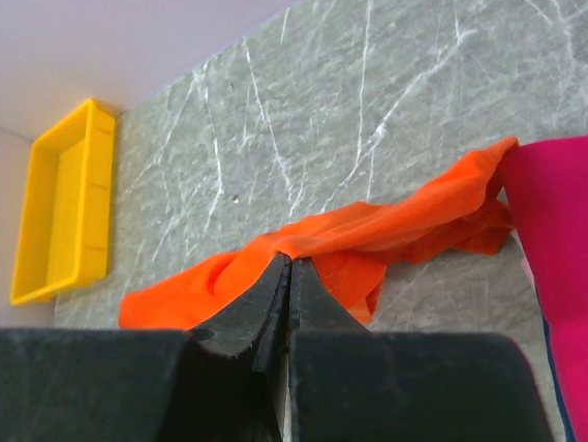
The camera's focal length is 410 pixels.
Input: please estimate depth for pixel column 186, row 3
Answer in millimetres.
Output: 613
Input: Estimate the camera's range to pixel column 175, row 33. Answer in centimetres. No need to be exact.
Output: 67
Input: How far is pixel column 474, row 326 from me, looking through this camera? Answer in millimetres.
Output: 375
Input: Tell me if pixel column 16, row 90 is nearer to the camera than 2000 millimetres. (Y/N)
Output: Y
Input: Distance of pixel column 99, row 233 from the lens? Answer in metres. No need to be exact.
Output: 0.75
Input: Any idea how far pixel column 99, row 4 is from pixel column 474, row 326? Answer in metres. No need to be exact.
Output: 0.67
